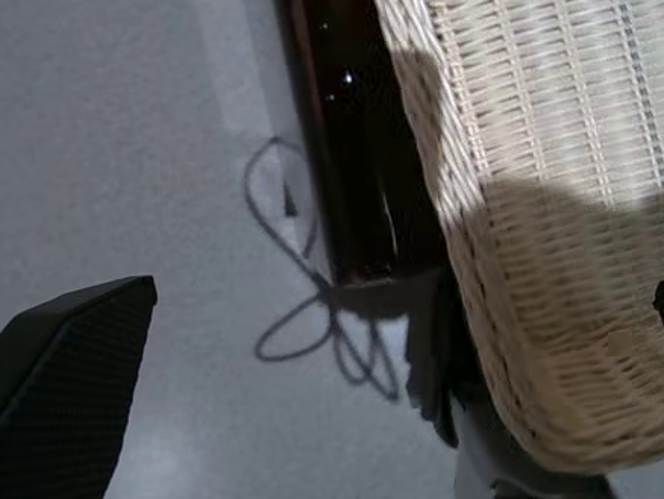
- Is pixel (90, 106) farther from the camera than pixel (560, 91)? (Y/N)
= Y
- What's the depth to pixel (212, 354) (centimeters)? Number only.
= 63.3
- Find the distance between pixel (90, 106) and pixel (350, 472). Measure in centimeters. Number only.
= 47.7
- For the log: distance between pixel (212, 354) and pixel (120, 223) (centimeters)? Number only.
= 17.0
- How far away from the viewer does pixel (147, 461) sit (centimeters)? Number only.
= 65.3
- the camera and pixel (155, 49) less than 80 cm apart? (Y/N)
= Y
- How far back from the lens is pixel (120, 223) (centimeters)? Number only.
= 63.1
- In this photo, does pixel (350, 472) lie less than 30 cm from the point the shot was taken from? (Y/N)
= N
